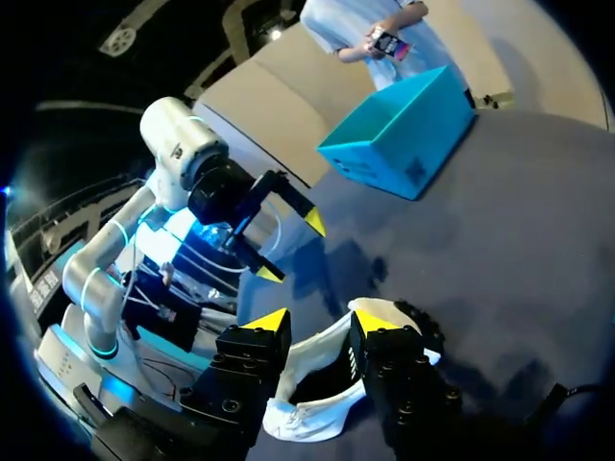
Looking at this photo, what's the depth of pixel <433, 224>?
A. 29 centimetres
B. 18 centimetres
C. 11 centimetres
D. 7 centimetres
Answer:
A
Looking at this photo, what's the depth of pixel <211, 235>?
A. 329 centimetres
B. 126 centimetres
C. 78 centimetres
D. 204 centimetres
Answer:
D
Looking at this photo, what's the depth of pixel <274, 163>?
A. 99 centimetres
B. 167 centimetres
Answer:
B
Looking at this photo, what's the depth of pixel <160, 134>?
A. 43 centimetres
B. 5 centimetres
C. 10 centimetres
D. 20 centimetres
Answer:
D
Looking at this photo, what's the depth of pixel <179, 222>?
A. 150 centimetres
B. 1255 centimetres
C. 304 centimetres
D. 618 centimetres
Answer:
A
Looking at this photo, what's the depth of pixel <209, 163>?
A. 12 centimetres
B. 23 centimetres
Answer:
B
